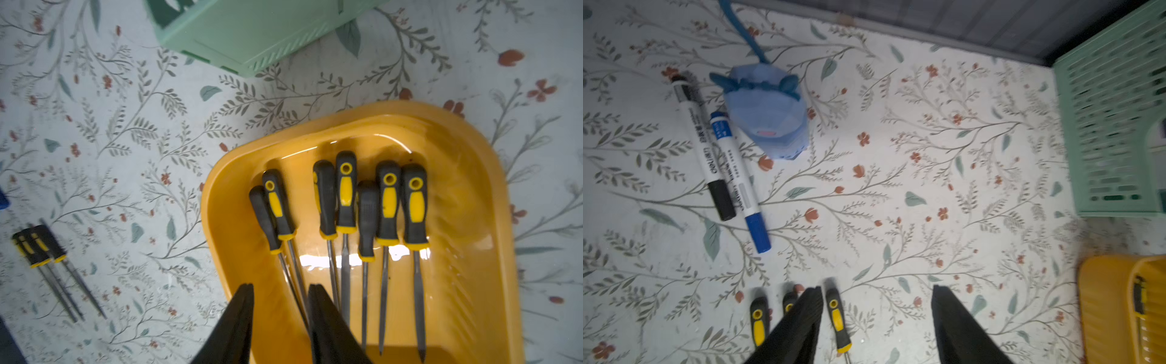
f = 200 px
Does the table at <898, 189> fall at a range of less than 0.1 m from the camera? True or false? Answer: false
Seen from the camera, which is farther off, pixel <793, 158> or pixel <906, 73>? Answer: pixel <906, 73>
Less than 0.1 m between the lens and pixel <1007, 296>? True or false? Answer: false
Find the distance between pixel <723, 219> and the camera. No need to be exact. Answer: 0.20 m
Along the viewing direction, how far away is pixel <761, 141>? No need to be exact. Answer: 0.17 m
